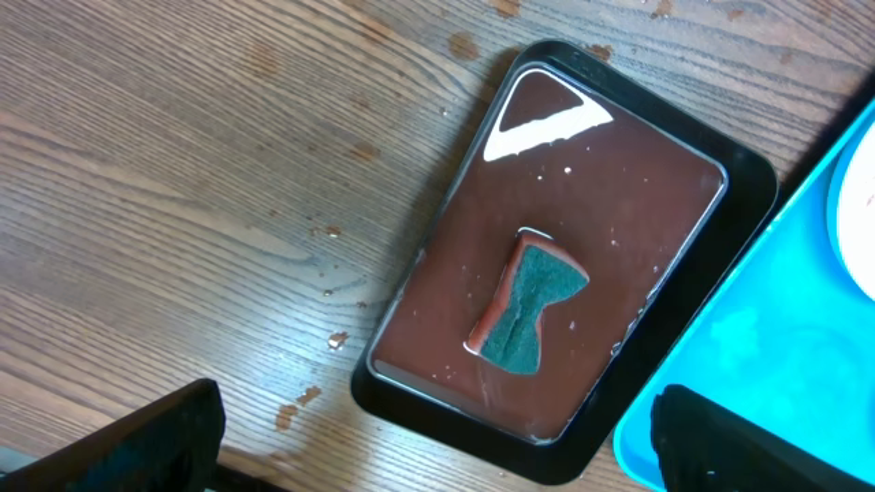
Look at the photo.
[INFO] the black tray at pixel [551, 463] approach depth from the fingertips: 16.9 cm
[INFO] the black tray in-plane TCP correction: 8.9 cm to the right and 23.6 cm down
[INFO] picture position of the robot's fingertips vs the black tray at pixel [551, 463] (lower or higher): higher
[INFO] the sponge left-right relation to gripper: right
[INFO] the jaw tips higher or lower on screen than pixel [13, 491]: higher
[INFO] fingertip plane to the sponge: 18.9 cm
